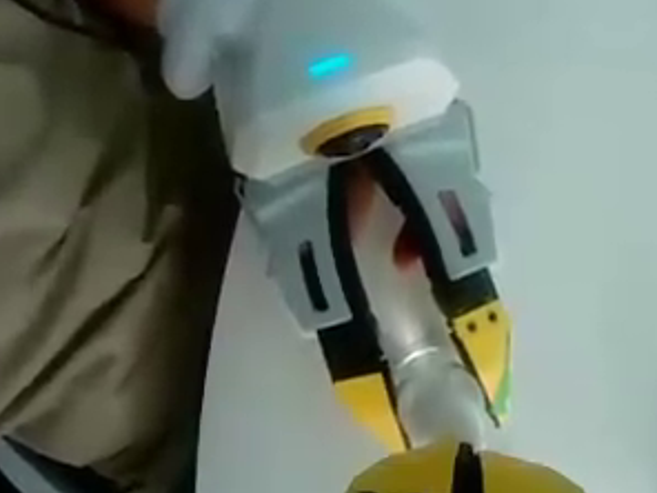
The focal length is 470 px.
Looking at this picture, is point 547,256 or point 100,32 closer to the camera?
point 547,256

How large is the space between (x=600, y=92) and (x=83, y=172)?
0.307 meters

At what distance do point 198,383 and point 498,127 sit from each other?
0.238m

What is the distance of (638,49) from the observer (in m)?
0.224

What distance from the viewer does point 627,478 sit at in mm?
205

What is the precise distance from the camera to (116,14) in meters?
0.288

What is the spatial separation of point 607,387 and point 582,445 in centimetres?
3.5

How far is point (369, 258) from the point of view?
0.233 metres

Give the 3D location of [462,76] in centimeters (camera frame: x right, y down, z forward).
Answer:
(7.0, -9.3, 23.6)

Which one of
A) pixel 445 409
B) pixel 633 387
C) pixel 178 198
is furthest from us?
pixel 178 198

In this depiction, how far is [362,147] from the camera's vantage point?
135 millimetres

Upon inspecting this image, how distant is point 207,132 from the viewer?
0.306 metres

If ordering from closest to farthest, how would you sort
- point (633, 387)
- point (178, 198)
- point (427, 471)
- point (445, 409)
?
1. point (427, 471)
2. point (445, 409)
3. point (633, 387)
4. point (178, 198)

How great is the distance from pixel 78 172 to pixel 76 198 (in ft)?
0.050

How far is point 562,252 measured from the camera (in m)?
0.222

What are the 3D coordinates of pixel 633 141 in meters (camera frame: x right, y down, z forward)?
(0.170, -0.061, 0.220)

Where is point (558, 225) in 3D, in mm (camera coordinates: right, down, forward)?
(118, -11, 223)

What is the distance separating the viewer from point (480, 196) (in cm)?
16.9

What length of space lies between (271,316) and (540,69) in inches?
7.85

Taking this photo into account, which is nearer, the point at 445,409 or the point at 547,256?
the point at 445,409

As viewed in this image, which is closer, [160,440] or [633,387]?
[633,387]

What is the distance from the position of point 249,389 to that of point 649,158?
258 millimetres

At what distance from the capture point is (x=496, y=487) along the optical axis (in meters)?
0.083
